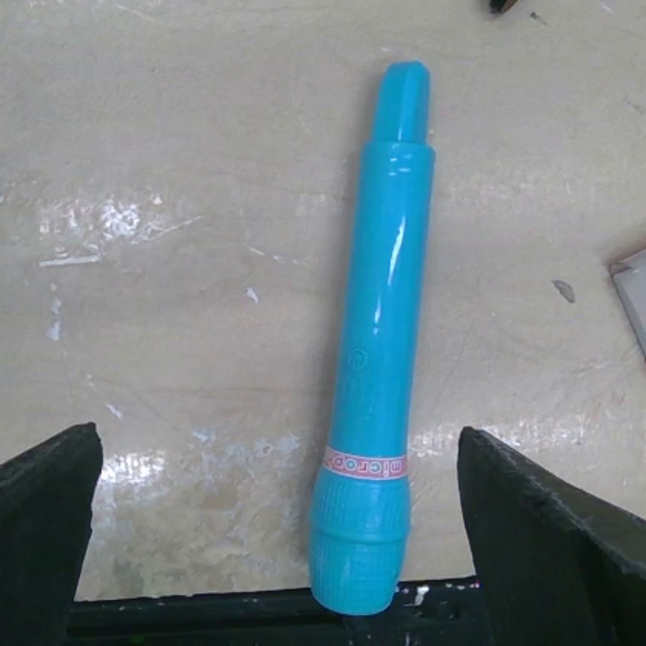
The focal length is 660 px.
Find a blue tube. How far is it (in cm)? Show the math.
Pixel: (360, 488)
Edges: (353, 614), (390, 67)
Size in pixels = √((390 - 353)² + (614 - 67)²) = 548 px
Physical size ≈ 23.2 cm
Depth = focal length · physical size / size in pixels = 660 · 23.2 / 548 = 27.9 cm
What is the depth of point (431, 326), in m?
0.31
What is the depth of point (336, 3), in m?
0.29
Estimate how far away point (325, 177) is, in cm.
29.8
